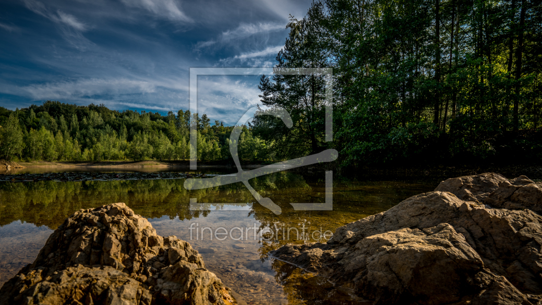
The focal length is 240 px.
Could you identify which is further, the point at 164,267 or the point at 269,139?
the point at 269,139

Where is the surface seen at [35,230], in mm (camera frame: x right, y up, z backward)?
(-5499, -1812, -5390)

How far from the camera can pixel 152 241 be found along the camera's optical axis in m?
2.76

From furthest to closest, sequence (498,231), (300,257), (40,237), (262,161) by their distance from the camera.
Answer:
(262,161), (40,237), (300,257), (498,231)

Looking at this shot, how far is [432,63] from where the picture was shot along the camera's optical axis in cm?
1529

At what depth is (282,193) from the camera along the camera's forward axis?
1144 cm

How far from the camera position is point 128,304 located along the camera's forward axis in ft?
6.31

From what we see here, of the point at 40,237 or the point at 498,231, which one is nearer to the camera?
the point at 498,231

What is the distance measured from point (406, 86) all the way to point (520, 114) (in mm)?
6821

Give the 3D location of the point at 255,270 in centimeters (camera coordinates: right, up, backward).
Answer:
(-24, -179, -364)

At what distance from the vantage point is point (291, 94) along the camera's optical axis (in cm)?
2460

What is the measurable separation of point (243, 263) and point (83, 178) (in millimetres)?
24864

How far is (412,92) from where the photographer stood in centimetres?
1447

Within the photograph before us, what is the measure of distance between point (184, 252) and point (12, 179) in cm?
2622

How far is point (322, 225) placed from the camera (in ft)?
19.8

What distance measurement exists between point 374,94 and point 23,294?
15964 millimetres

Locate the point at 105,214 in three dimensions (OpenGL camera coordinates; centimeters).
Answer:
(-196, -73, -277)

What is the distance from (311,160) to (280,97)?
733 centimetres

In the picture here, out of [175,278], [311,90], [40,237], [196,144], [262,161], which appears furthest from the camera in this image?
[196,144]

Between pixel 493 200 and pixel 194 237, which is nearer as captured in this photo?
pixel 493 200

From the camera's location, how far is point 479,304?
7.87ft

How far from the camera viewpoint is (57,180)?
18.6 metres

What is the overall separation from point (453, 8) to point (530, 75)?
6.78m
